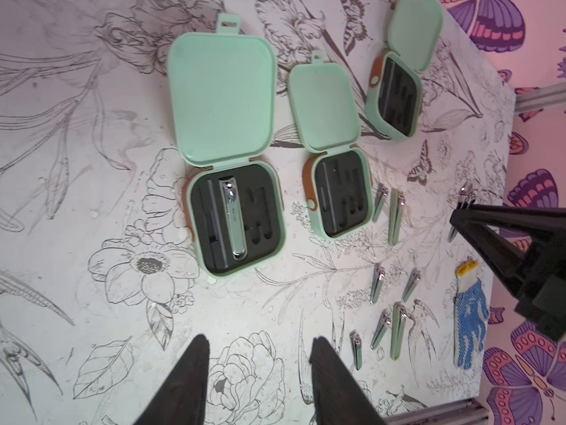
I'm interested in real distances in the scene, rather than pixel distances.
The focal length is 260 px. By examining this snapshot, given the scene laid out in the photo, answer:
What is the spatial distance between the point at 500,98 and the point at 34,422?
956 millimetres

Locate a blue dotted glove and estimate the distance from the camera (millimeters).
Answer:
(471,321), 597 millimeters

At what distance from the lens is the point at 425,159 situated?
0.498m

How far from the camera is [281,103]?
321mm

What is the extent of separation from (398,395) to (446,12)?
0.671 metres

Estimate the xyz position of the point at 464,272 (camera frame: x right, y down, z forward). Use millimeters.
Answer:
(368, 115, 566)

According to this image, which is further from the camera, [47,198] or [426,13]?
[426,13]

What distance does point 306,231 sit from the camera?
35.0 centimetres

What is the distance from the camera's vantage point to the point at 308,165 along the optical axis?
1.102 ft

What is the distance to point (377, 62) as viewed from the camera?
1.324 ft

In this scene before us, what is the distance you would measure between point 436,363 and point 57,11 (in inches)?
29.25

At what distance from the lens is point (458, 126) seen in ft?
1.832

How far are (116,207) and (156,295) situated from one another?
8.9 centimetres

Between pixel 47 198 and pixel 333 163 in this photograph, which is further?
pixel 333 163

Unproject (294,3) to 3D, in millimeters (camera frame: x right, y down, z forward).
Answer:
(13, -248, 324)

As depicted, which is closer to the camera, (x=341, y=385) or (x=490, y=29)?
(x=341, y=385)

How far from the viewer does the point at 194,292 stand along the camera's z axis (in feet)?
0.888

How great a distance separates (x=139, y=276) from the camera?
0.240m
